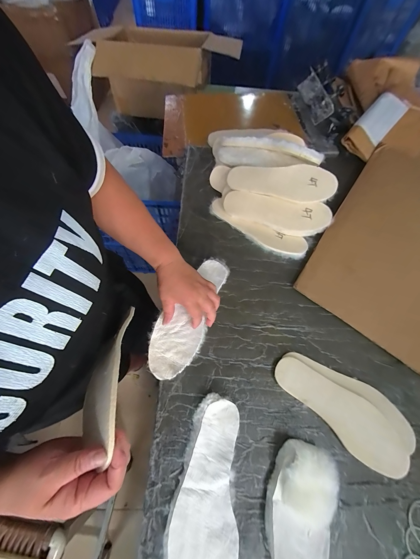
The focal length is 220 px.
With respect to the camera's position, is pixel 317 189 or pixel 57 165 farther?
pixel 317 189

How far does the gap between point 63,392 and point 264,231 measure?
498 millimetres

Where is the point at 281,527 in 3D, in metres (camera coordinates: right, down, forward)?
(0.105, 0.366, 0.327)

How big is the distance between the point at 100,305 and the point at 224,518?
1.196 feet

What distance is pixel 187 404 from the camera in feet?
1.320

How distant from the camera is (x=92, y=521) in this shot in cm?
88.4

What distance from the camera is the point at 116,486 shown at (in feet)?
0.720

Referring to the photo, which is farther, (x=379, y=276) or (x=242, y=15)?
(x=242, y=15)

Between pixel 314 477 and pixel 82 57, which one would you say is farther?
pixel 82 57

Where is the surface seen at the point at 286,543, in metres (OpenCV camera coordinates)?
(0.111, 0.381, 0.320)

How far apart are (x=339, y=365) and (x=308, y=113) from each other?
811mm

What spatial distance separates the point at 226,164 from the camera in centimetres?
58.9

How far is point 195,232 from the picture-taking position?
0.557 meters

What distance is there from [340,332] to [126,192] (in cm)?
51.1

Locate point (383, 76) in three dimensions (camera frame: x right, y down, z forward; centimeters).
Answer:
(64.2, -75.5, 82.1)

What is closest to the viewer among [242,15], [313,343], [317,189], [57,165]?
[57,165]

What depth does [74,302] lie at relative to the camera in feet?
0.753

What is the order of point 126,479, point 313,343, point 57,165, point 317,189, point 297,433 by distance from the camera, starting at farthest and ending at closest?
point 126,479, point 317,189, point 313,343, point 297,433, point 57,165

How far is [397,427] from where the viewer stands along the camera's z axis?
395mm

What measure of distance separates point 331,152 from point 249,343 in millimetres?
697

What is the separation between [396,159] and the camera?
0.678 meters

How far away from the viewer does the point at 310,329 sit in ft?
1.575

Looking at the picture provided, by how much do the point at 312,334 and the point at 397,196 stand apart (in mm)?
492
